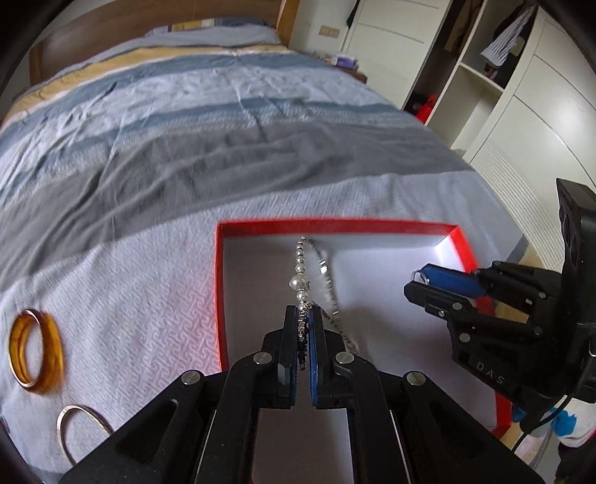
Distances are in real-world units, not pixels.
point x=455, y=276 ↔ point x=389, y=351 distance ... 8cm
point x=425, y=287/point x=335, y=435 closer to camera ... point x=335, y=435
lens-to-point x=455, y=276 distance ... 15cm
more remote of point x=389, y=351 and point x=175, y=369 ... point x=389, y=351
camera depth of point x=421, y=87 ... 101cm
